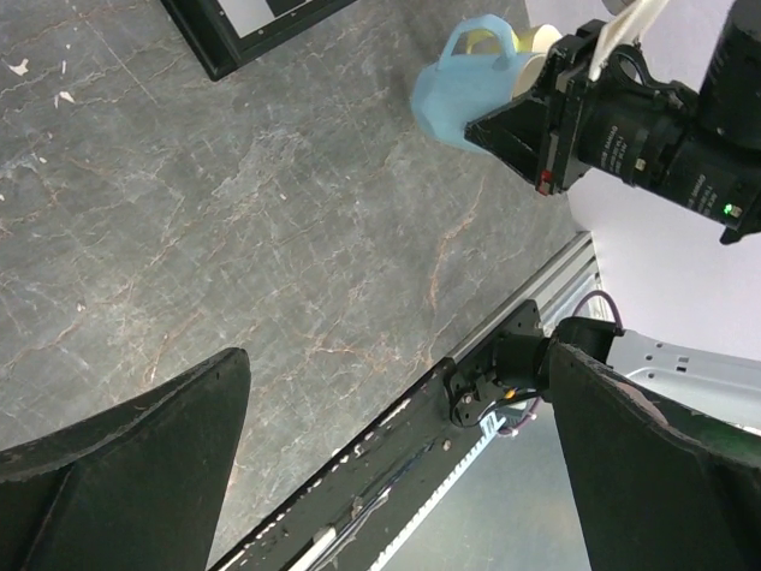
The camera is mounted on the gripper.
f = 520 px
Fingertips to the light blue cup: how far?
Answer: 32.3 cm
